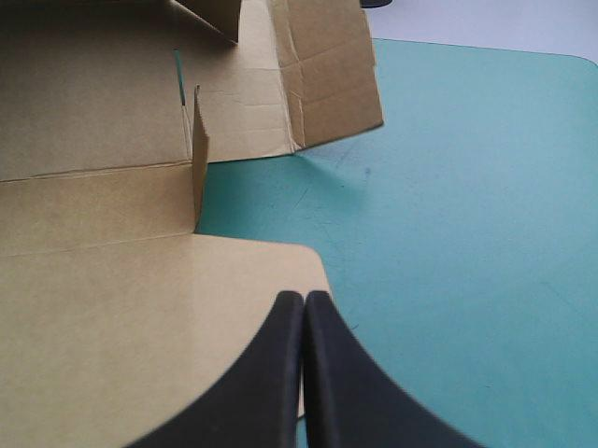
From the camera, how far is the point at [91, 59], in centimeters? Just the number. 44
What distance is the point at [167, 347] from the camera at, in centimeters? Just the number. 30
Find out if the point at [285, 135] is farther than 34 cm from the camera Yep
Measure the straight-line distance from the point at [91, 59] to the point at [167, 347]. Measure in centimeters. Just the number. 29
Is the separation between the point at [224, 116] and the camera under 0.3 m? Nope
